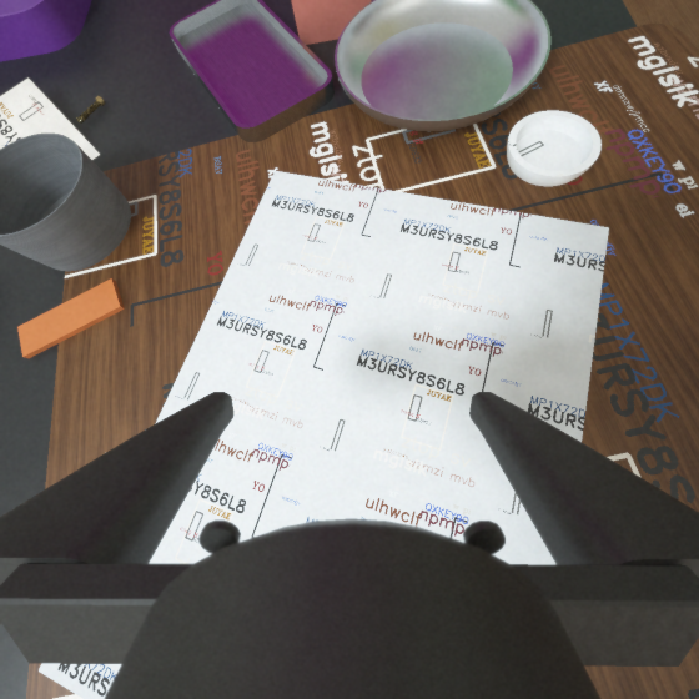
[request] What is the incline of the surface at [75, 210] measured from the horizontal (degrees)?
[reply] ~88 deg
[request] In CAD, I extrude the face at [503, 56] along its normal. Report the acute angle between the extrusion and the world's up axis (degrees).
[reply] ~1 deg
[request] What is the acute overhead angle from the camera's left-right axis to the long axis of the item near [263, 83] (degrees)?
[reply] ~58 deg
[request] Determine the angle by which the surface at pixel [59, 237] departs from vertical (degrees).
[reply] ~3 deg
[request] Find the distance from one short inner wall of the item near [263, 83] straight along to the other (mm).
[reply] ~148 mm
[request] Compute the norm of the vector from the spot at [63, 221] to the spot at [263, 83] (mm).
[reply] ~176 mm
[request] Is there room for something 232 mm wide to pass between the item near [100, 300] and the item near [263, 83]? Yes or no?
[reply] No
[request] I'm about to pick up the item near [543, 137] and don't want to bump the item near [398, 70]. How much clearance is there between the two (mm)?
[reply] ~11 mm
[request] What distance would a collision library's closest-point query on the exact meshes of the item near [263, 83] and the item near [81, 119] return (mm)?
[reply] ~74 mm
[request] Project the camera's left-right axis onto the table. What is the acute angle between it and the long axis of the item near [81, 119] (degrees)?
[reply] ~56 deg
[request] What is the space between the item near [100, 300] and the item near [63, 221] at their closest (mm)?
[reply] ~21 mm
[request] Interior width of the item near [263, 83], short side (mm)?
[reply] ~73 mm
